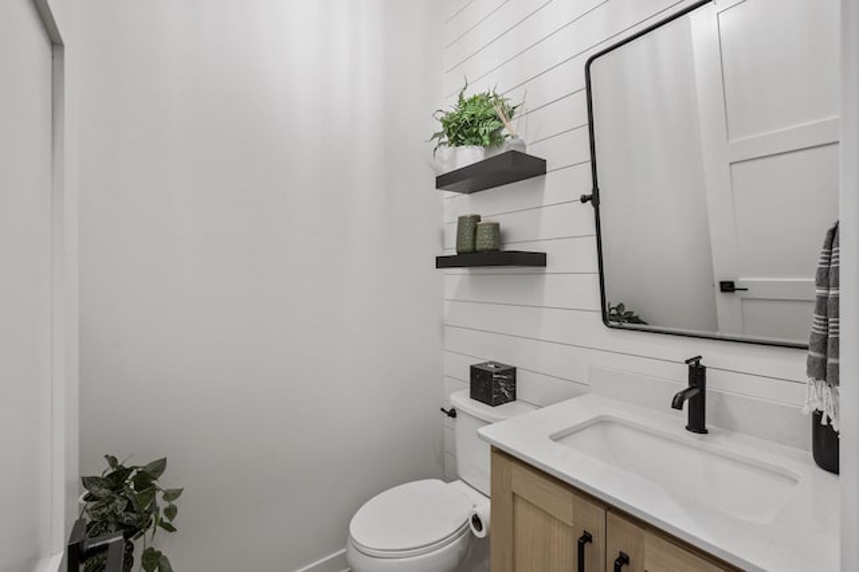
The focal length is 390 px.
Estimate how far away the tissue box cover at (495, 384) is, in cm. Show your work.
Endpoints: (469, 384), (516, 384)
Physical size ≈ 18.9 cm
Apparent size = 516 - 469 = 47 px
Distance from the camera = focal length * physical size / apparent size = 390 * 18.9 / 47 = 156.8 cm
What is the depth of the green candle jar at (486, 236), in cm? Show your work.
Endpoints: (488, 221), (488, 251)
Physical size ≈ 12.1 cm
Apparent size = 251 - 221 = 30 px
Distance from the camera = focal length * physical size / apparent size = 390 * 12.1 / 30 = 157.3 cm
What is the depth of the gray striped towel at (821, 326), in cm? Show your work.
Endpoints: (830, 226), (825, 424)
Physical size ≈ 36.4 cm
Apparent size = sqrt((830 - 825)^2 + (424 - 226)^2) = 198 px
Distance from the camera = focal length * physical size / apparent size = 390 * 36.4 / 198 = 71.7 cm
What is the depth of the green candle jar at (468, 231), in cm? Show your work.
Endpoints: (469, 214), (466, 253)
Physical size ≈ 16.4 cm
Apparent size = sqrt((469 - 466)^2 + (253 - 214)^2) = 39 px
Distance from the camera = focal length * physical size / apparent size = 390 * 16.4 / 39 = 164.0 cm
